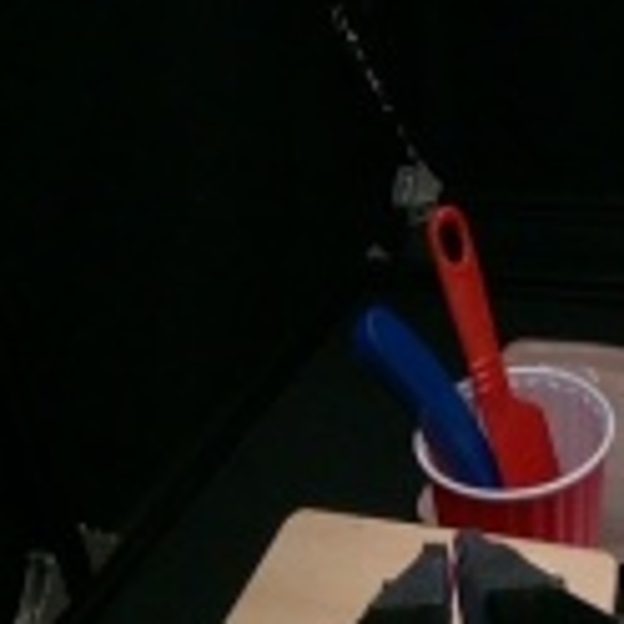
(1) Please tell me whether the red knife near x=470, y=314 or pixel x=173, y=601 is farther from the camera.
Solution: pixel x=173, y=601
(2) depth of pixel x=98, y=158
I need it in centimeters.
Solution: 56.8
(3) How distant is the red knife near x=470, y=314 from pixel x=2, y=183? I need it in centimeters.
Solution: 28.6
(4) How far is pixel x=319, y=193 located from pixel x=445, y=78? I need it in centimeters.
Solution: 20.8
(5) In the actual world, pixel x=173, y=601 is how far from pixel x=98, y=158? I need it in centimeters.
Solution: 23.0
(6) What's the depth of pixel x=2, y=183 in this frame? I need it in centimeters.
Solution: 50.8
